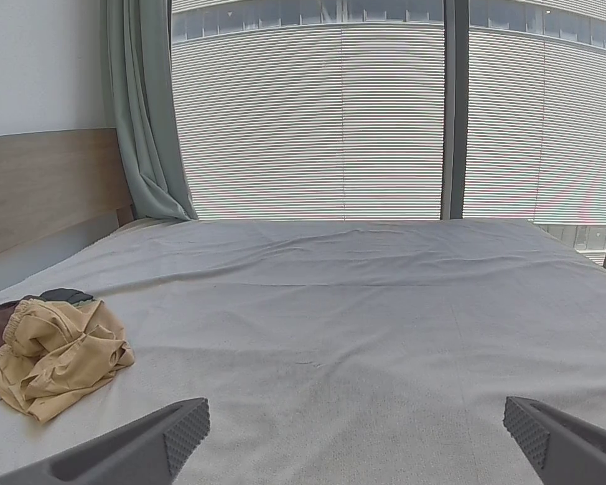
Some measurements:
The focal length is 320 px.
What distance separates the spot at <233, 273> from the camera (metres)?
0.921
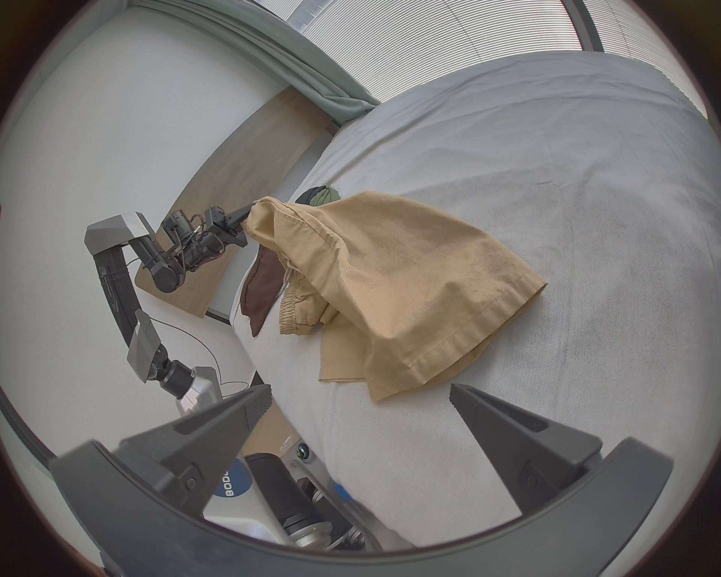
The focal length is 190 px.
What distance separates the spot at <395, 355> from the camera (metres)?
0.156
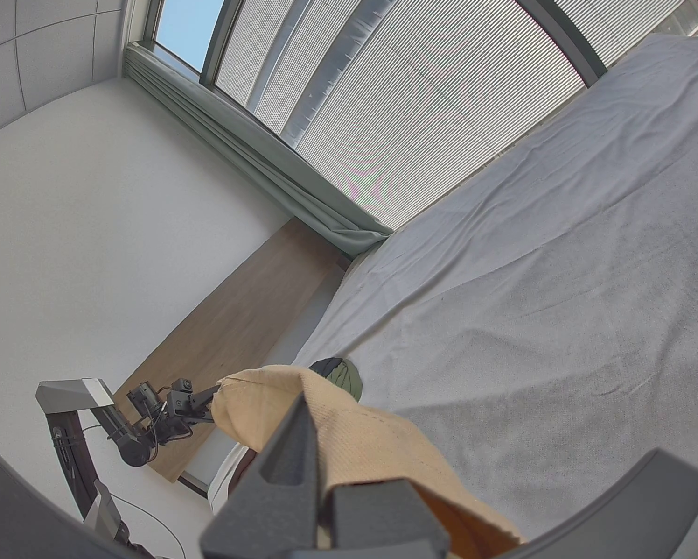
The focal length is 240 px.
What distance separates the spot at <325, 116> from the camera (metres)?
1.090
